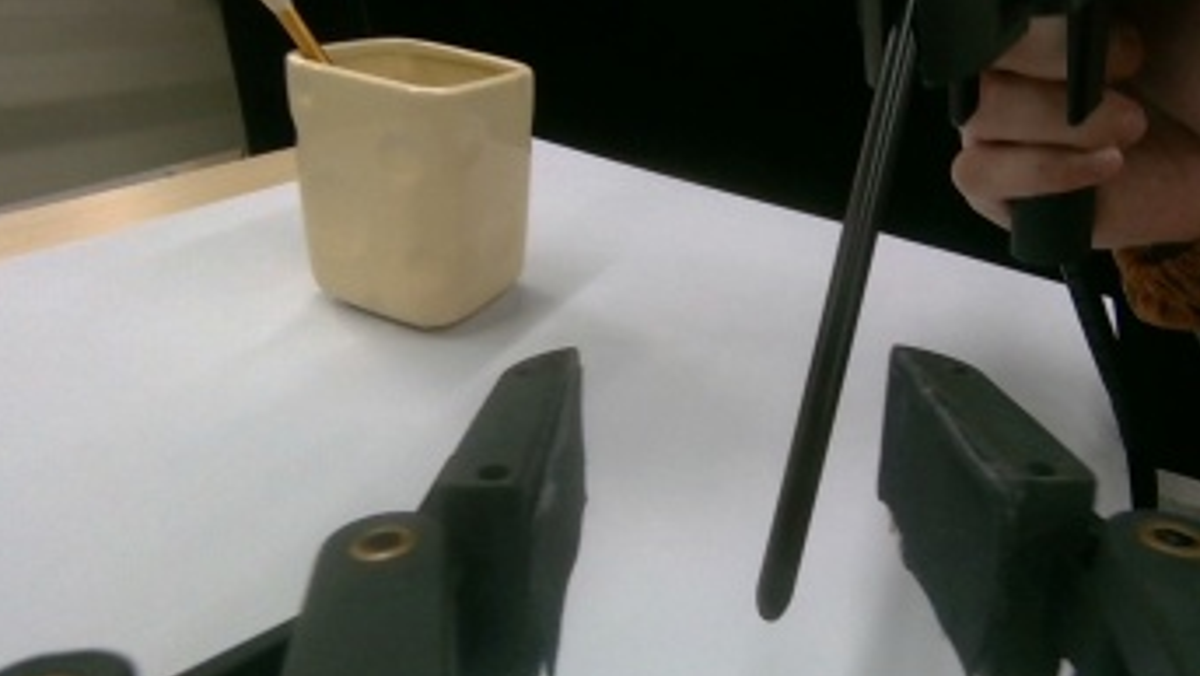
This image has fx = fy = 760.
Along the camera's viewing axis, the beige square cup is 30.4 cm out.
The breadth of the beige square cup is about 9.6 cm.
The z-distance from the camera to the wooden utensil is 29.6 cm.
